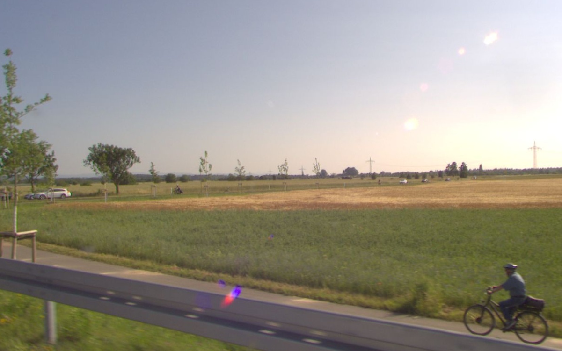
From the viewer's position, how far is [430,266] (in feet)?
55.8

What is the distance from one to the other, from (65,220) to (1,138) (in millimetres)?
25566

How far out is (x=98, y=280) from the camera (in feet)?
55.8

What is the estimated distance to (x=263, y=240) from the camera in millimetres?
23722

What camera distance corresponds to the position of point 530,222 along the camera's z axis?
30.8 metres

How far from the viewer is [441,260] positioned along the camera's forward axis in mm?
18392

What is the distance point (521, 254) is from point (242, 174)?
61.1 metres

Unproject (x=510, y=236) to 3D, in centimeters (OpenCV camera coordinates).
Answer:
(1173, 298, 2250)

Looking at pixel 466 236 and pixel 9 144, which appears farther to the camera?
pixel 466 236

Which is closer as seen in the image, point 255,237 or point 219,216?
point 255,237

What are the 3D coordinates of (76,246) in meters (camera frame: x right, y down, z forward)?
(-10.74, 3.60, 25.30)

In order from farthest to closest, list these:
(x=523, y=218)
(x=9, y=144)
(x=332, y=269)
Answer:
(x=523, y=218)
(x=332, y=269)
(x=9, y=144)

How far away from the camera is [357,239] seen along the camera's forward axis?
2340 centimetres

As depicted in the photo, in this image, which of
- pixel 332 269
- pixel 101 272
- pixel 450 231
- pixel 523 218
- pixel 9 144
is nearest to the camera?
pixel 9 144

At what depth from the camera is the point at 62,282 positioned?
16774 mm

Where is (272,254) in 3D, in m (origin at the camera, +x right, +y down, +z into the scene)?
(-0.32, 3.16, 19.08)

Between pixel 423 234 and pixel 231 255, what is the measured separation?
1105 centimetres

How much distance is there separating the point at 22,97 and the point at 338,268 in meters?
10.8

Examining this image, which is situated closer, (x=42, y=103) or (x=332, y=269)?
(x=42, y=103)

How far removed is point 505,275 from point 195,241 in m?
14.9

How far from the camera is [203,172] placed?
67185mm

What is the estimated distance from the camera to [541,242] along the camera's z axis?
21.7m

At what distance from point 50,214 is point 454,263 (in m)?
32.5
